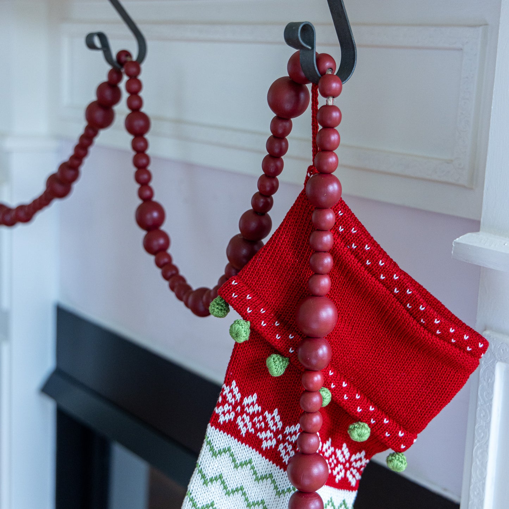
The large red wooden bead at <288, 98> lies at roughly 75.9cm from the camera.
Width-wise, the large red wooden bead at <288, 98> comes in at 3.5cm.
